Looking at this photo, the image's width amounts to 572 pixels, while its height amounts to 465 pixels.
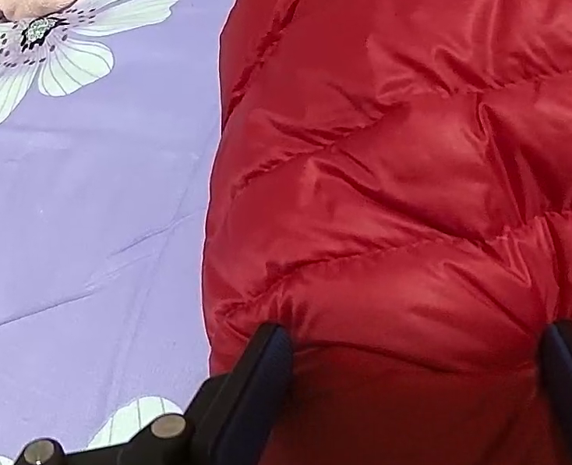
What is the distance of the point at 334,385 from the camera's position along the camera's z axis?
11.2 centimetres

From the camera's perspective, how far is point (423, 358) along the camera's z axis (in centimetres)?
10.4

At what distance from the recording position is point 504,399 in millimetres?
96

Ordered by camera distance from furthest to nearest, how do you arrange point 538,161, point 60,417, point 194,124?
point 194,124 > point 60,417 > point 538,161

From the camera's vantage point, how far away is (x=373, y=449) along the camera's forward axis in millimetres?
100

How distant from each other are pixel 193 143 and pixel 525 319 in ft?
0.689

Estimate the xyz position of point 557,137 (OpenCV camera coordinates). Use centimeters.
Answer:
(6.4, -2.3, 9.9)

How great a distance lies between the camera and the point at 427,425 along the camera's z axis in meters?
0.098

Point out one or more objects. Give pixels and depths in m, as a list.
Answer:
- purple floral bedspread [30, 208]: 0.249 m
- red quilted jacket [498, 169]: 0.105 m

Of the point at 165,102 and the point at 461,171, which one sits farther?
the point at 165,102

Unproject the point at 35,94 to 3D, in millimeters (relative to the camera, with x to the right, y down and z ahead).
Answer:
(-194, -96, 311)

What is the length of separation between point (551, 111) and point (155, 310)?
0.577 ft

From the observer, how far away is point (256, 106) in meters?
0.137

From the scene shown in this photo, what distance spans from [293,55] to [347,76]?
0.074 feet

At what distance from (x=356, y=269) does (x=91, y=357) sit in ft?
0.474

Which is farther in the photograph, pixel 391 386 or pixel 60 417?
pixel 60 417

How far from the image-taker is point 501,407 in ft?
0.312

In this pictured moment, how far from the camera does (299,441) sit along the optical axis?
0.360ft
